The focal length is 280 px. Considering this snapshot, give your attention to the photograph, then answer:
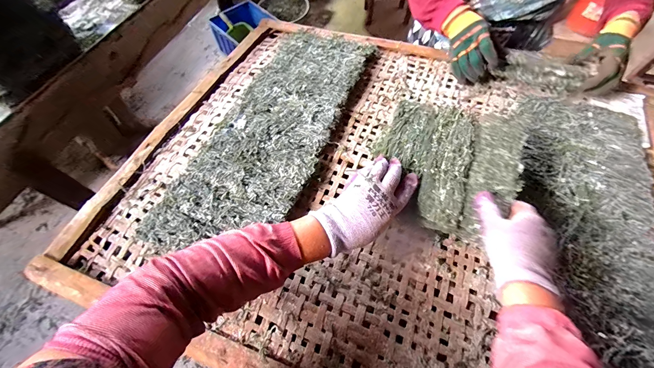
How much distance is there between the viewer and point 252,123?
1.806 feet

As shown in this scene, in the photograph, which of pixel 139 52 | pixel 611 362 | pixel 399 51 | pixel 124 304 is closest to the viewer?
pixel 124 304

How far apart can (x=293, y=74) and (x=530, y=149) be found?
50.7 cm

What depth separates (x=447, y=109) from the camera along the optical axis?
0.47 m

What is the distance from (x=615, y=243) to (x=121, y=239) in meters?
0.80

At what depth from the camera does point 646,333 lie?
1.229ft

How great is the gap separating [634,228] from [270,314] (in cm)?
59.6

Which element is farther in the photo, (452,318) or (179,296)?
(452,318)

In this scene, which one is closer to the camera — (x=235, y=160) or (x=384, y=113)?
(x=235, y=160)

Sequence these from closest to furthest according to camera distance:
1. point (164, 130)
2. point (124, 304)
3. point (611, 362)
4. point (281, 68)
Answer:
point (124, 304)
point (611, 362)
point (164, 130)
point (281, 68)

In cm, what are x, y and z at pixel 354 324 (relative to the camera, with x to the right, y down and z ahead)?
(4.0, 20.2, 39.8)

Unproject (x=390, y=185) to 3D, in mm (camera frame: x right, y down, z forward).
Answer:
(85, 3, 369)

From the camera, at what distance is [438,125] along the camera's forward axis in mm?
451

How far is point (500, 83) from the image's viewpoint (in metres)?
0.65

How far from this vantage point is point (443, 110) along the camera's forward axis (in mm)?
472

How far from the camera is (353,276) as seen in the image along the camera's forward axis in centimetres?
43.1

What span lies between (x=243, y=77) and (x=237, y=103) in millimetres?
117

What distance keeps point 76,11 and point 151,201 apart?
0.77 metres

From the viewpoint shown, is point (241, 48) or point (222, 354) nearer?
point (222, 354)

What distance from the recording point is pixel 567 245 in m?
0.42

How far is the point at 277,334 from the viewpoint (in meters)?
0.39

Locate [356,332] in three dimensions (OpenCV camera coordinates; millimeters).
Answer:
(43, 211, 392)

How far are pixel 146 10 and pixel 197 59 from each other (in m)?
1.52
